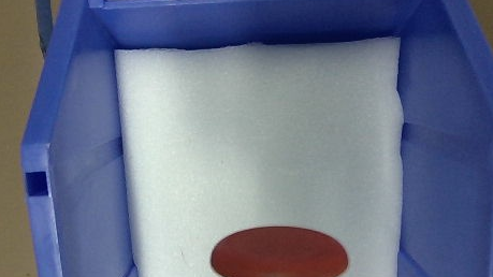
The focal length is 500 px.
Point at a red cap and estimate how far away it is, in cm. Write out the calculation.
Location: (281, 262)
Edge pixels: (212, 263), (347, 263)
Size in the image = 347 - 212 = 135 px
Physical size ~ 3.8 cm
Distance = focal length * physical size / size in the image = 500 * 3.8 / 135 = 14.1 cm
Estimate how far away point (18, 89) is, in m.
0.331
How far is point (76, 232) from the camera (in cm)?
22.9
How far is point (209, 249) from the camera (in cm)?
31.7
